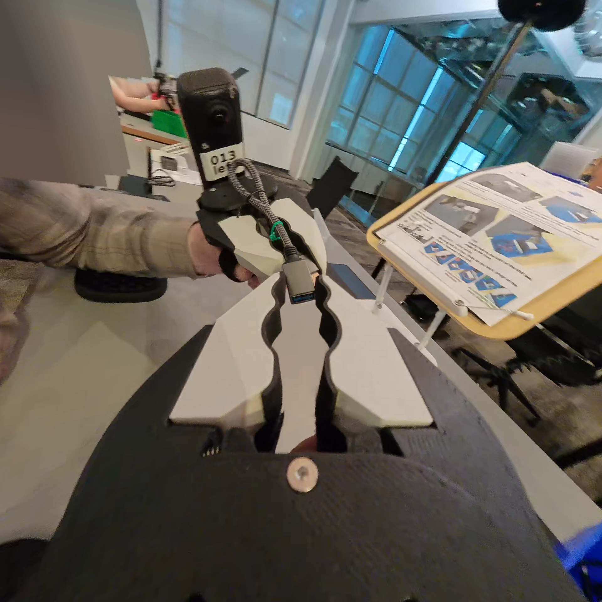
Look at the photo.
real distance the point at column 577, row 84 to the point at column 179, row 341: 5.1 metres
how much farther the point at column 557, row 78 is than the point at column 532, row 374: 0.8 metres
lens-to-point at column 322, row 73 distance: 4.5 metres
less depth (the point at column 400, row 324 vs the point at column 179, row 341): the point at column 179, row 341
